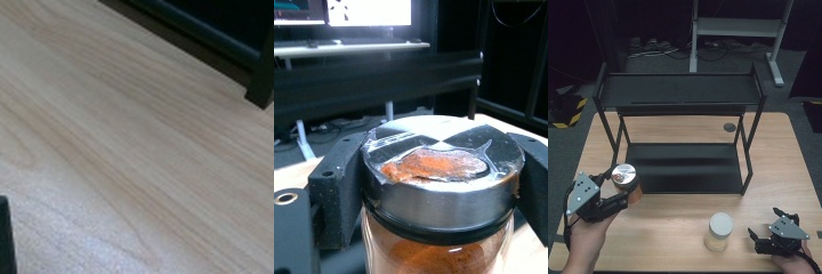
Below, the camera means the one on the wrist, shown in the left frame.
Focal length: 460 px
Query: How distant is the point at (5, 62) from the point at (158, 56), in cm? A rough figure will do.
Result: 6 cm.
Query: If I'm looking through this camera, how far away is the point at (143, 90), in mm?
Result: 177 mm.
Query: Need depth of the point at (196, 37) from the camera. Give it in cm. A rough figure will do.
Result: 20 cm.
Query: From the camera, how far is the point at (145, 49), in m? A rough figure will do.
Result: 0.20 m.
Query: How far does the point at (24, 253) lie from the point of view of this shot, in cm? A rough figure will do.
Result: 12 cm.
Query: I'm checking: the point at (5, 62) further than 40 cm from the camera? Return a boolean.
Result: False
